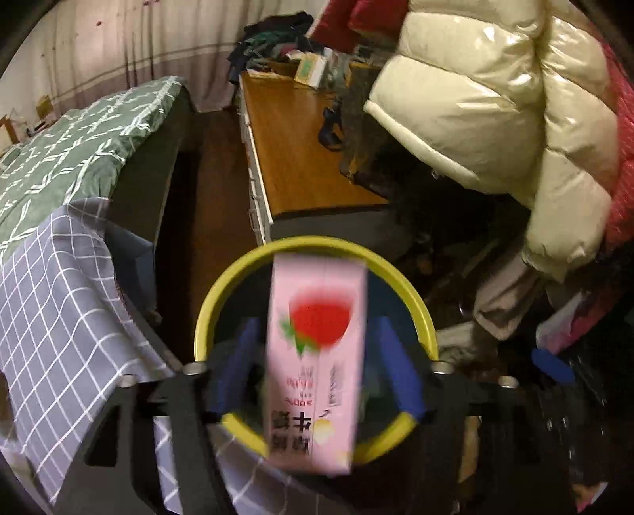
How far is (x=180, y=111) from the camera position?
118.0 cm

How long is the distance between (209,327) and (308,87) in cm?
137.6

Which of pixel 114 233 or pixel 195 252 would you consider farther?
pixel 195 252

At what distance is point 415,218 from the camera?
345 millimetres

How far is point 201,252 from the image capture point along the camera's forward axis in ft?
3.761

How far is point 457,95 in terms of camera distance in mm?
178

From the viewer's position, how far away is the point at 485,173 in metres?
0.207

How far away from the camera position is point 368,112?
346 millimetres

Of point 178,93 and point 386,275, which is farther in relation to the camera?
point 178,93

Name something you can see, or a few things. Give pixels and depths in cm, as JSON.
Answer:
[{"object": "pink carton", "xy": [317, 356], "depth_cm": 9.6}, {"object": "bin", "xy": [419, 312], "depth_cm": 24.1}]

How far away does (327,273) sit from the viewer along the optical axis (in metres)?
0.113

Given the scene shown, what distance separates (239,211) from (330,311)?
134.8cm

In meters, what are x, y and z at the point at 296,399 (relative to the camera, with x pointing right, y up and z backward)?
(-0.008, -0.056, -0.088)

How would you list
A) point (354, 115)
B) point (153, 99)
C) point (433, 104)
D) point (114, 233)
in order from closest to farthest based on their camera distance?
point (433, 104)
point (114, 233)
point (354, 115)
point (153, 99)

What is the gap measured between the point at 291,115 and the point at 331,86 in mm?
607

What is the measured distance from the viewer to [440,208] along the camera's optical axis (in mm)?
311

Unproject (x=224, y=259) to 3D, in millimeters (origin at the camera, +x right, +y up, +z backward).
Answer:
(-443, 10, -1145)

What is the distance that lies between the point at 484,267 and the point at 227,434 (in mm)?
463
